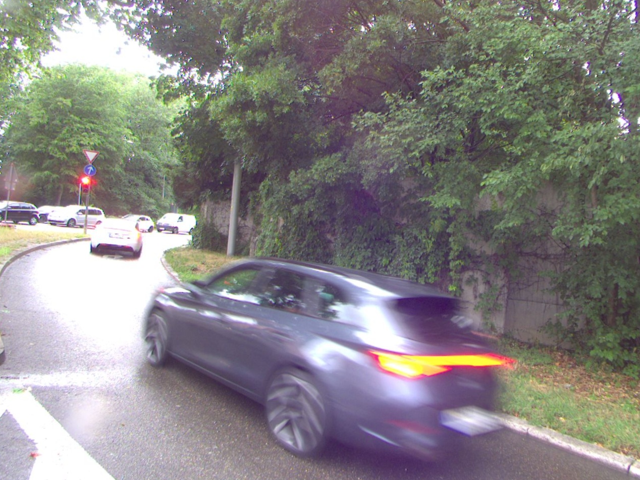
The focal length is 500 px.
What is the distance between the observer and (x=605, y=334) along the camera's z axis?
7375mm

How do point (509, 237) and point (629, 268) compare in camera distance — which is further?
point (509, 237)

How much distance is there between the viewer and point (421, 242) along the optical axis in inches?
367

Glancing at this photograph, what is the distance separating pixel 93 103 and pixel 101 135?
354 centimetres

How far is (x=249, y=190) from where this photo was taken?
2585 centimetres

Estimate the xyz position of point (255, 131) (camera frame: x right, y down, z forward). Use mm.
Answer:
(-1269, -2113, 10327)

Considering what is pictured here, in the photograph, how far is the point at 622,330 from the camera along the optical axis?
23.8 feet

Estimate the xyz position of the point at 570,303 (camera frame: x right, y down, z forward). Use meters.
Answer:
(4.44, 1.08, 8.41)

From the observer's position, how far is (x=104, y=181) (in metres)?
63.4

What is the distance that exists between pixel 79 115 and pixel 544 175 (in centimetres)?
6071

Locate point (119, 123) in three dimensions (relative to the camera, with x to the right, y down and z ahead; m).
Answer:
(-22.98, -13.03, 60.93)

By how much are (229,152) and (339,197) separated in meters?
13.7

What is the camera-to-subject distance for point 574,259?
7.94 m

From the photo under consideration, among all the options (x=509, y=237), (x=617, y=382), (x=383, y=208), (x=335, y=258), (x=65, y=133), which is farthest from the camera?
(x=65, y=133)

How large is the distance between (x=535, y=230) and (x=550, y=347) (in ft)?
7.02

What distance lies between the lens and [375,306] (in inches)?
148

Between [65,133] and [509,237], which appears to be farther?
[65,133]

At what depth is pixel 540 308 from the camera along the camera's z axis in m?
9.72

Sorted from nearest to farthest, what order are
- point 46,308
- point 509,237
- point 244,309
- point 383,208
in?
point 244,309, point 509,237, point 46,308, point 383,208

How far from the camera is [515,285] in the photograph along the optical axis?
9.79 metres

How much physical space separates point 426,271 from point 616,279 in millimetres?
3114

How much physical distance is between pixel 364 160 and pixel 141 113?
65.9 m

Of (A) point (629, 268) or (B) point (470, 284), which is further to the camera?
(B) point (470, 284)
